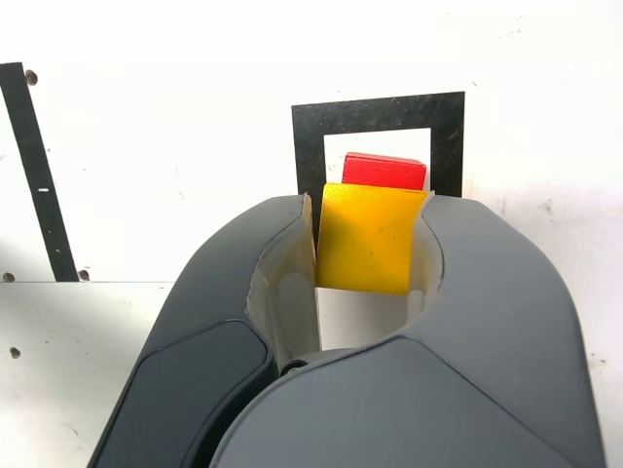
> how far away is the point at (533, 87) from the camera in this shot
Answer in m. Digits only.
0.202
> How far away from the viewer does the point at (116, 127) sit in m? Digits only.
0.241
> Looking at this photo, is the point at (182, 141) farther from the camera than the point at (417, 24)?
yes
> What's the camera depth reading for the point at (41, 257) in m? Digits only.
0.277
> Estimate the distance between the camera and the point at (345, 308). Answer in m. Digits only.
0.253
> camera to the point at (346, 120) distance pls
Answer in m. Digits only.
0.220
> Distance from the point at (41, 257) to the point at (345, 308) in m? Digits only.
0.224
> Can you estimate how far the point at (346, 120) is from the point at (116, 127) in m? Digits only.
0.146
